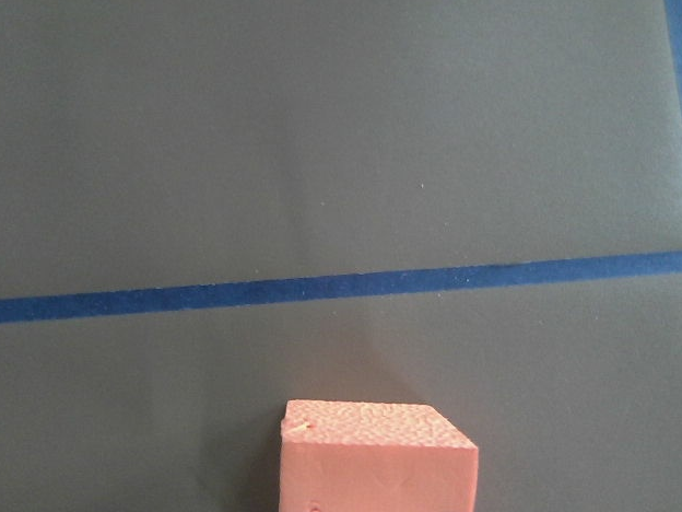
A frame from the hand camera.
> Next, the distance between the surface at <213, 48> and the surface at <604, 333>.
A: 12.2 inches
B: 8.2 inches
B
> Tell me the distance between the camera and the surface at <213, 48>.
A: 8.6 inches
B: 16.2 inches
A
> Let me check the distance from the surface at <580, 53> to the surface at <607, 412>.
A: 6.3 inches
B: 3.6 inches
A
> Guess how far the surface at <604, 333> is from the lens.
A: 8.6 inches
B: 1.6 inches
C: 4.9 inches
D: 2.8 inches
A
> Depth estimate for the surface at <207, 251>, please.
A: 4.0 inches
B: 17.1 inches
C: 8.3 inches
C
